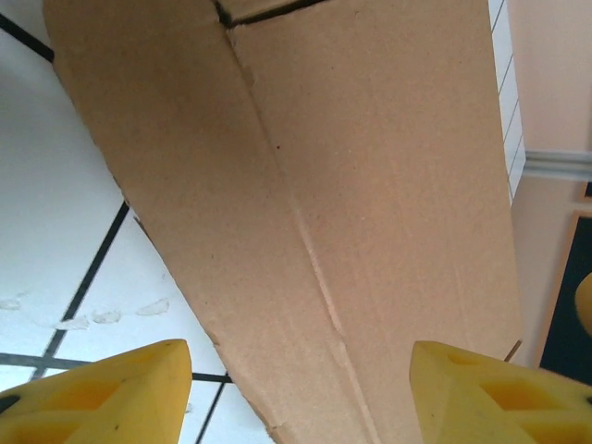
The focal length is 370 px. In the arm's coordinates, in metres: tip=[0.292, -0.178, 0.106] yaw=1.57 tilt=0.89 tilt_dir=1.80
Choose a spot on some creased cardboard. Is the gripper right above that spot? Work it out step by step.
Creased cardboard: pixel (351, 185)
Spot straight below the gripper: (123, 266)
Gap right in the picture: about 0.070 m
Gap up in the picture: about 0.031 m
Picture right, in the arm's axes = (cos(yaw), sin(yaw)) = (cos(1.57), sin(1.57)) = (0.001, 1.000)
Picture up, in the arm's axes = (-sin(yaw), cos(yaw)) = (-1.000, 0.001)
Move = gap right * picture right + gap up * picture up = 0.070 * (0.001, 1.000) + 0.031 * (-1.000, 0.001) = (-0.031, 0.070) m
Goal = tip + move = (0.292, -0.178) + (-0.031, 0.070) = (0.261, -0.108) m
Length of the move = sqrt((-0.031)^2 + 0.070^2) = 0.077 m
Lined up (within 0.02 m)? 0.077 >= 0.02, so no
